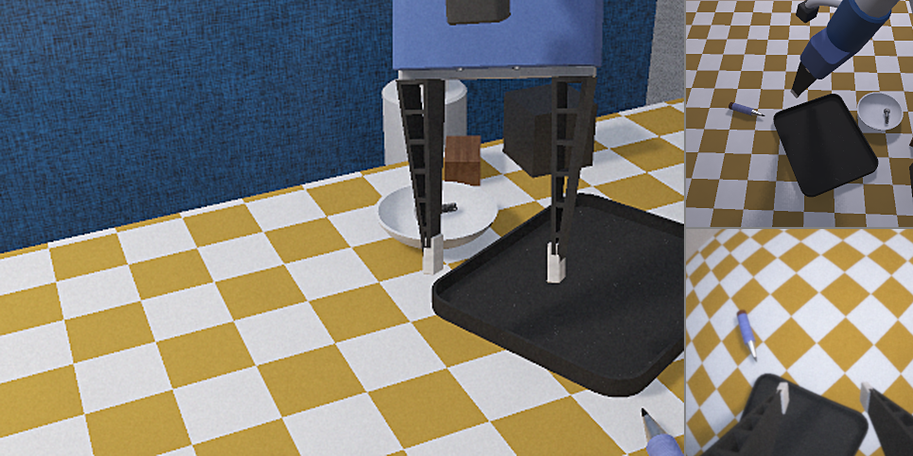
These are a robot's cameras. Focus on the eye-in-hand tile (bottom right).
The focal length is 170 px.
### How far away does the tray located at (807, 444) sit from the point where this was shot? A rough figure will do.
Looks like 20 centimeters.

### Work out how far the surface at (815, 349) is from the surface at (745, 314). A rough figure will do.
roughly 12 centimeters

### How far does the marker located at (747, 332) lie from the point of view of this shot? A rough figure will do.
I'd estimate 24 centimeters.

